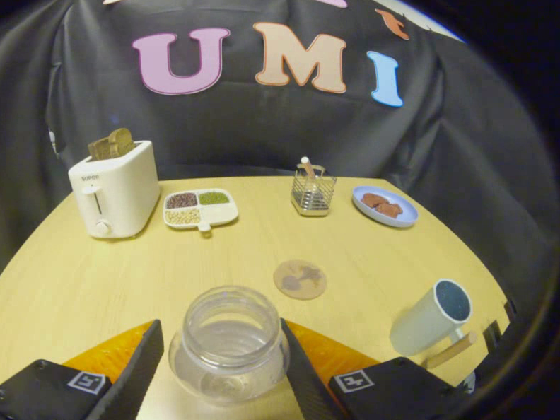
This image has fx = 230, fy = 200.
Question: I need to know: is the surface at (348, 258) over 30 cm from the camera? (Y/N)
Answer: Y

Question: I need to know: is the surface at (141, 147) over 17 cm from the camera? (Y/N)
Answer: Y

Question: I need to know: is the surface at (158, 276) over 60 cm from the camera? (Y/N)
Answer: N

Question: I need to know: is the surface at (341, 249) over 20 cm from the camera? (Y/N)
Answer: Y

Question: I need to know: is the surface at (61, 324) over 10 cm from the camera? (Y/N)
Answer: Y

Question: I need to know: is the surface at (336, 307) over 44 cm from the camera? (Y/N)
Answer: N

